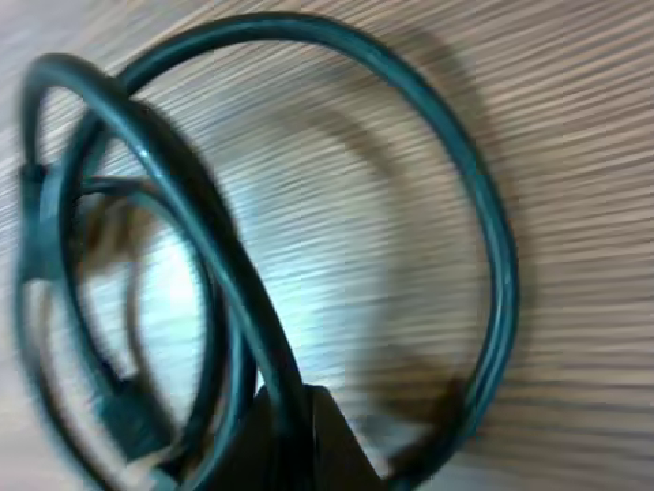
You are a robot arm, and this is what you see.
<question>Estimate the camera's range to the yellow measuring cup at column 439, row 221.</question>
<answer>I can't tell, because I don't see any yellow measuring cup.</answer>
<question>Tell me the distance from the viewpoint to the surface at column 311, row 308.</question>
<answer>It's about 111 mm away.</answer>
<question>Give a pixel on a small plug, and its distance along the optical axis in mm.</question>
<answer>column 124, row 408, 125 mm</answer>
